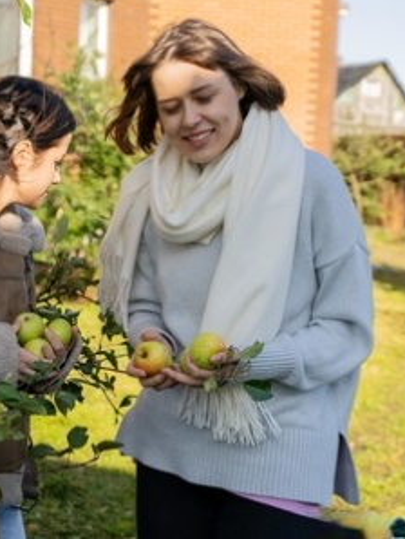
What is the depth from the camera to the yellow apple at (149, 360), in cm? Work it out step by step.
Edge pixels: (131, 357), (172, 357)
Real size across the view ≈ 7.8 cm
Apparent size = 172 − 131 = 41 px
Focal length ≈ 1350 px
Depth = focal length × real size / apparent size = 1350 × 7.8 / 41 = 256.8 cm
